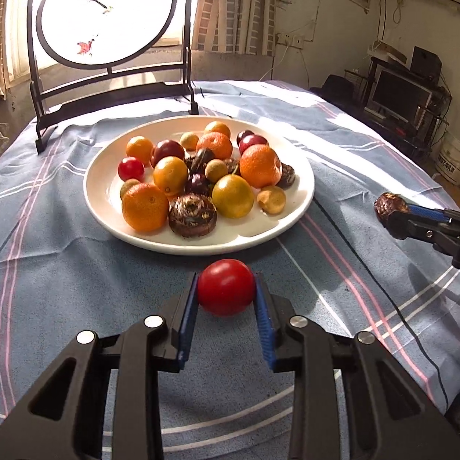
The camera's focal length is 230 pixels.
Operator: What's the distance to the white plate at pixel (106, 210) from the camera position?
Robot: 19.3 centimetres.
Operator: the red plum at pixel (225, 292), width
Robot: 2.8 centimetres.
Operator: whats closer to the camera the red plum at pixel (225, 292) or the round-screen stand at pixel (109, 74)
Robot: The red plum.
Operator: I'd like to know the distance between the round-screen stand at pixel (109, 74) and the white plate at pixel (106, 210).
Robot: 36.4 centimetres.
